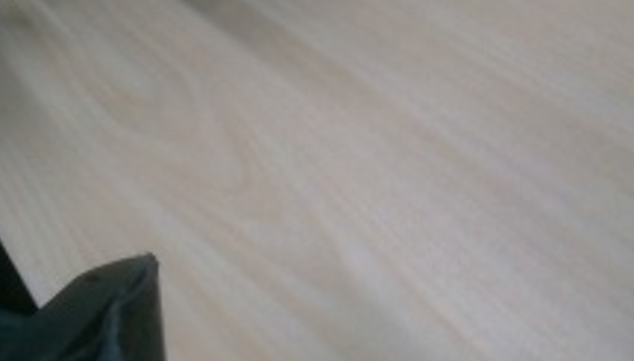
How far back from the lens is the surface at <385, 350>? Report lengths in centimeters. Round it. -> Its depth is about 14 centimeters.
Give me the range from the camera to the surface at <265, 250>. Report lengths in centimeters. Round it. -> Roughly 16 centimeters from the viewpoint.
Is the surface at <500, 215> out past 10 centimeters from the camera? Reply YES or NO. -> YES
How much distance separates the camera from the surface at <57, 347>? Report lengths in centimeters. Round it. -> It's about 7 centimeters away.
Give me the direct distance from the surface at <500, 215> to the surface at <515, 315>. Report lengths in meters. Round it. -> My estimate is 0.03 meters.
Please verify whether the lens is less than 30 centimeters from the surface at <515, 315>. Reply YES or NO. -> YES
